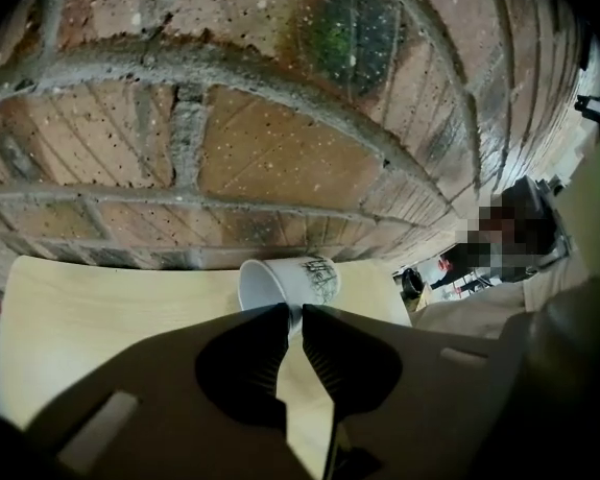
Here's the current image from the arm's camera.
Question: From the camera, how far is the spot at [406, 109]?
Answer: 2.5 inches.

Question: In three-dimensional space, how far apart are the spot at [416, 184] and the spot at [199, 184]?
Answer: 7.6 inches.

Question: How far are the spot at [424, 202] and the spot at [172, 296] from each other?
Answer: 12.2 inches.

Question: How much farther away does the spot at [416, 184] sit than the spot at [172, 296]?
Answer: 1.1 inches.

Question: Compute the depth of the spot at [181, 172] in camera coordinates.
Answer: 2.7 inches.

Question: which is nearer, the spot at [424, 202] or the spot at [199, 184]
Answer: The spot at [199, 184].

